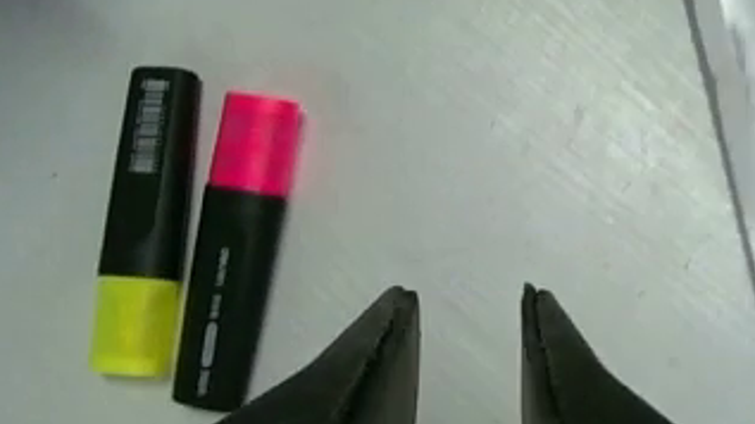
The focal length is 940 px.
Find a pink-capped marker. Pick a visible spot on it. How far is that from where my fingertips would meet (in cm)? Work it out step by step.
Where the fingertips would meet: at (468, 313), depth ~ 14.9 cm
Pink-capped marker: at (234, 248), depth ~ 30.5 cm
Forward = object depth - fingertip depth = 30.5 - 14.9 = 15.6 cm
Right of the fingertips ~ -8.3 cm
Down from the fingertips ~ -0.4 cm
Distance = sqrt(forward**2 + right**2 + down**2) = sqrt(15.6**2 + (-8.3)**2 + (-0.4)**2) = 17.7 cm
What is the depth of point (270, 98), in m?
0.311
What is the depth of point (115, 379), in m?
0.320
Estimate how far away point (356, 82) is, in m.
0.323
